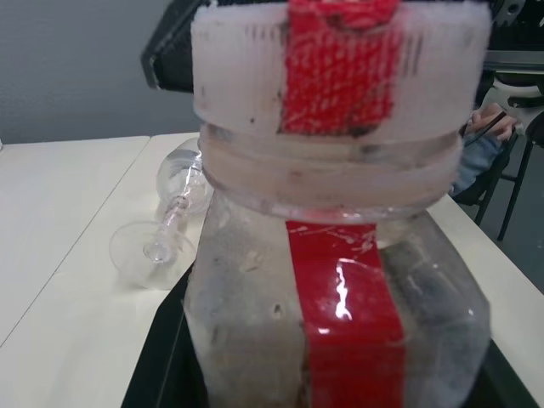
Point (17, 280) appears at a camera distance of 11.6 inches.
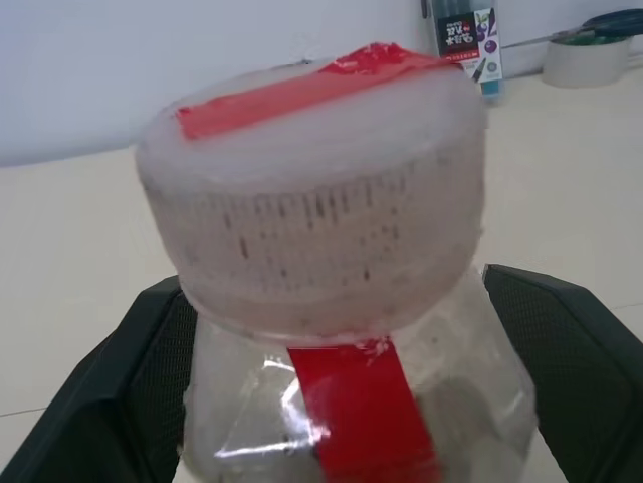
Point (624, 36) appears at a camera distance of 17.8 inches.
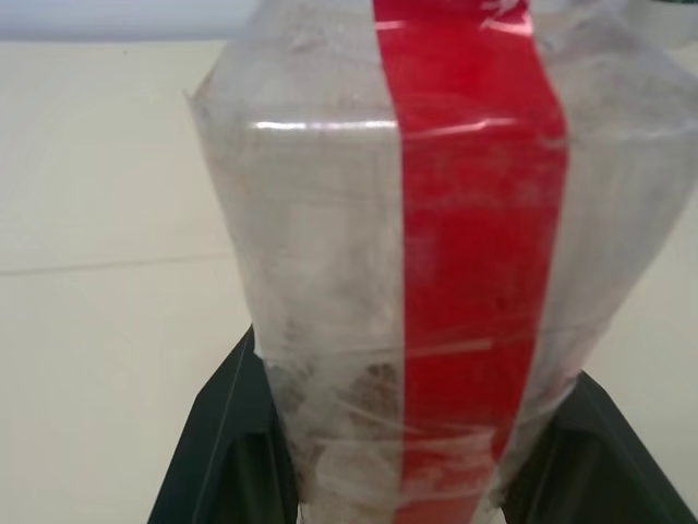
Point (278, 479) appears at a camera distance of 2.5 inches.
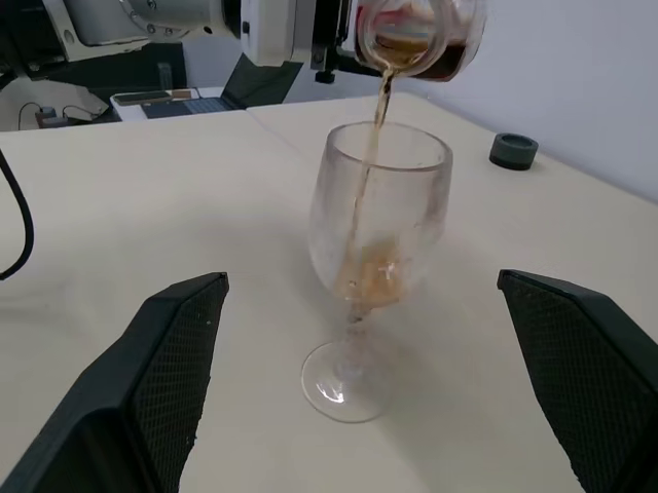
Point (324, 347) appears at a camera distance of 11.9 inches.
